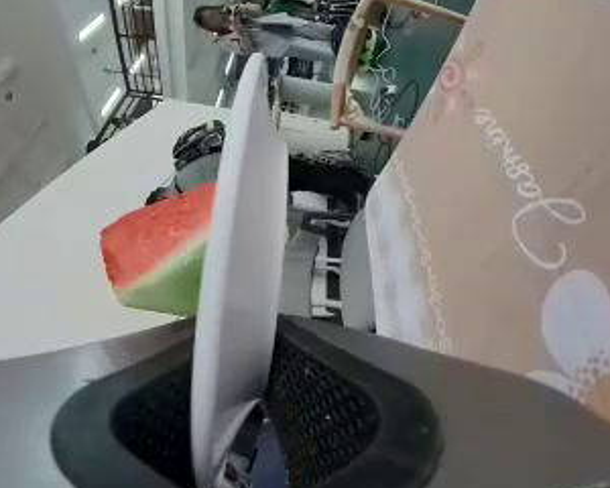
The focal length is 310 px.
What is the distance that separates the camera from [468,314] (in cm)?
29.2

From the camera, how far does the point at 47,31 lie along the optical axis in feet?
12.156

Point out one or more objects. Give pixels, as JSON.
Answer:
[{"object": "plate", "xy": [242, 202]}, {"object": "watermelon", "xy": [165, 253]}]

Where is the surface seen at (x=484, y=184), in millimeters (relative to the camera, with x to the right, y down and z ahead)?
(175, -50, 279)

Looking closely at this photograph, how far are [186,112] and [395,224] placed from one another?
3346 mm

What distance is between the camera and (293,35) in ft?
7.051

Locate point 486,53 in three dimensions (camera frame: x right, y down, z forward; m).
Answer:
(0.194, -0.180, 0.257)

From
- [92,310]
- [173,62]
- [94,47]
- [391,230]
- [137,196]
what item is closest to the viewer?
[391,230]

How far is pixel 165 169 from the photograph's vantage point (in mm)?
2721

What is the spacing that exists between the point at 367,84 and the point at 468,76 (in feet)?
7.907

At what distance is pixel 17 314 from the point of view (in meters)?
1.795

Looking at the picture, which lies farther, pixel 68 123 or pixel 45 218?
pixel 68 123

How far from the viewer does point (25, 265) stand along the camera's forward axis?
1976 mm

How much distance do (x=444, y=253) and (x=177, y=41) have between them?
528.4 centimetres

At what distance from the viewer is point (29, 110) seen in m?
4.536

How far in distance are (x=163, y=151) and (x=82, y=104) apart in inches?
206.45

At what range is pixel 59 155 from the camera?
5.876 m

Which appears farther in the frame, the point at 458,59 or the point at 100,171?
the point at 100,171
